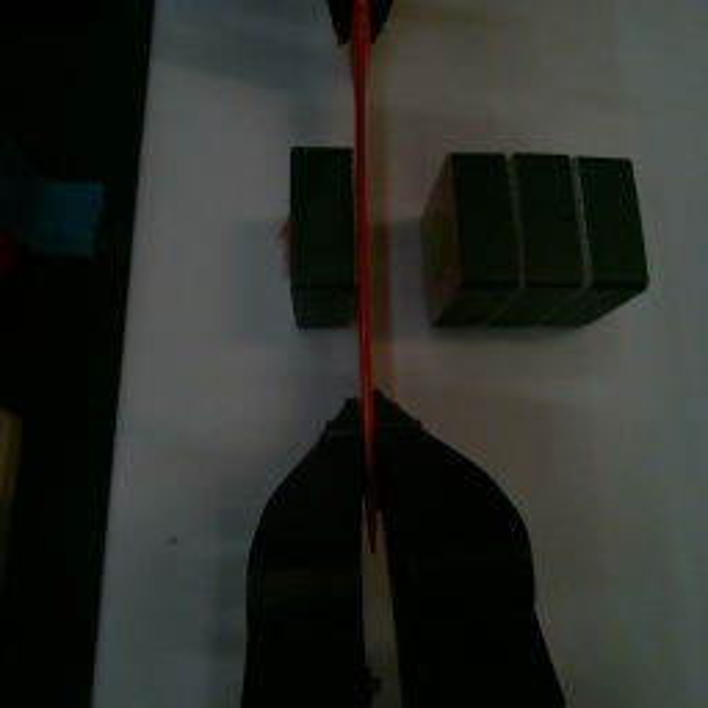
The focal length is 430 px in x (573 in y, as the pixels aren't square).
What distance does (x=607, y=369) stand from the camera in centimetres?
16.0

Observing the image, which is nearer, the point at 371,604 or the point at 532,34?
the point at 371,604

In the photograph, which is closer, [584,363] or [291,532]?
[291,532]

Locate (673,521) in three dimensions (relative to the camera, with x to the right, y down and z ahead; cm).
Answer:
(11.4, 4.5, 15.2)

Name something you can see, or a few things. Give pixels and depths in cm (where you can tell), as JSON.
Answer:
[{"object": "white cutting board", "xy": [222, 416], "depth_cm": 14.6}, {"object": "three-block sushi roll", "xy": [535, 239]}, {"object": "single sushi block", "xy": [322, 228], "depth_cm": 12.1}]

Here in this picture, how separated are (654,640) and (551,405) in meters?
0.067

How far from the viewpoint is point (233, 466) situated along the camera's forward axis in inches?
5.63

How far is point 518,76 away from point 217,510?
17.6 centimetres

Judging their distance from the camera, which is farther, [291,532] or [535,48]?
[535,48]

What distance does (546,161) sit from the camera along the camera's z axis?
131 mm

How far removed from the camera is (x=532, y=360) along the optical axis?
15.7 cm

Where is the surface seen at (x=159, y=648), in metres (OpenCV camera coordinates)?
(-0.062, 0.069, 0.132)

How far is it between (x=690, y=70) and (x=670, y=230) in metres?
0.061

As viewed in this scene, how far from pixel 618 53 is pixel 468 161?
11.3 centimetres

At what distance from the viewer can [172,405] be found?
0.476ft

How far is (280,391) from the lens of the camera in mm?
149

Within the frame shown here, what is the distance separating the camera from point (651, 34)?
0.619ft

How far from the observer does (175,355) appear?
0.486 ft
